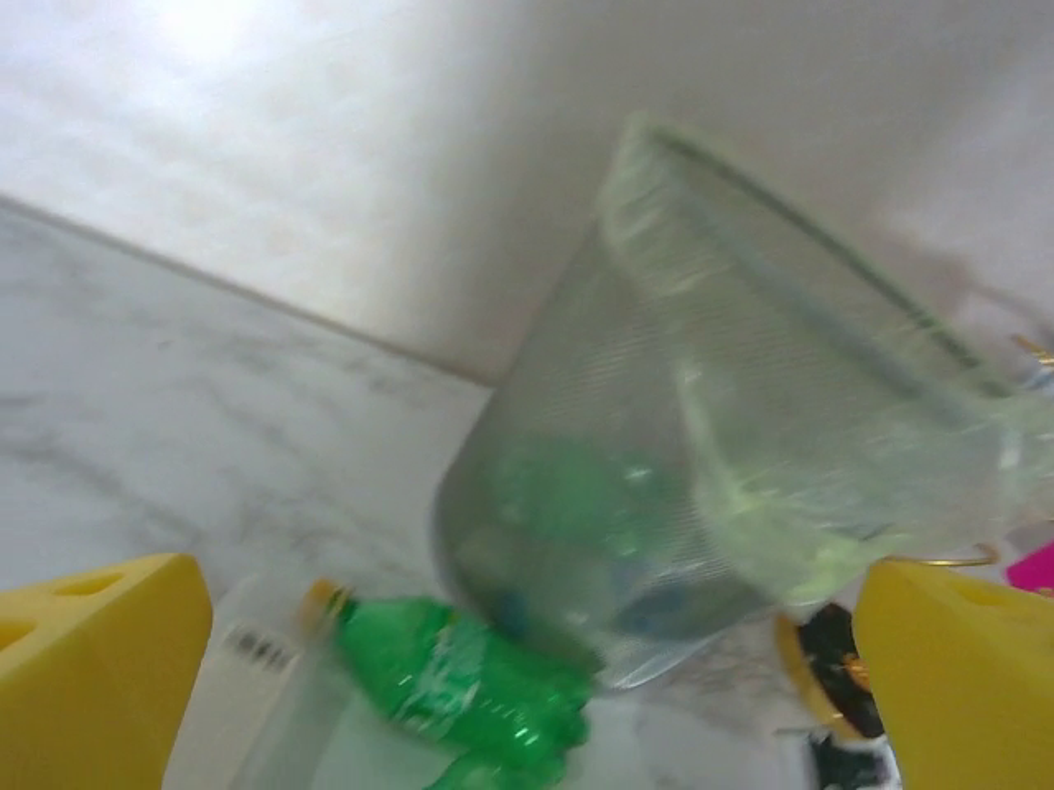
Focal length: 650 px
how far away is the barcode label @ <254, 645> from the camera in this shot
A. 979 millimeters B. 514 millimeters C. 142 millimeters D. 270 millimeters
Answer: D. 270 millimeters
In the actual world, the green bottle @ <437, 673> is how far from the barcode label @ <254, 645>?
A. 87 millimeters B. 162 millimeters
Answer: A. 87 millimeters
